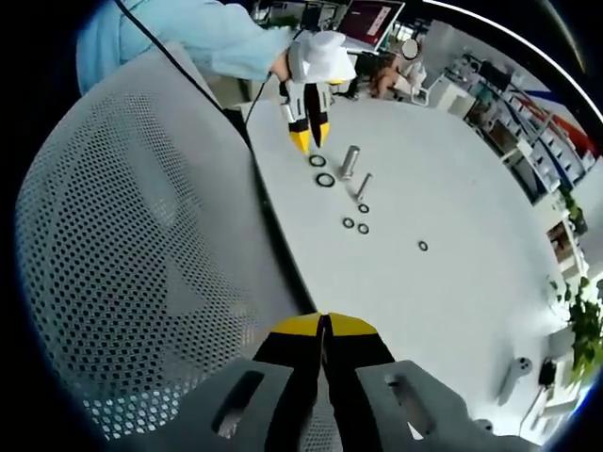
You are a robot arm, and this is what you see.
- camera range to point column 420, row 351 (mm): 219
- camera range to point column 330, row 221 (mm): 304
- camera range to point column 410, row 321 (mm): 241
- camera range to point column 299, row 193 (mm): 322
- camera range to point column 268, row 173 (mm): 335
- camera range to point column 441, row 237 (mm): 324
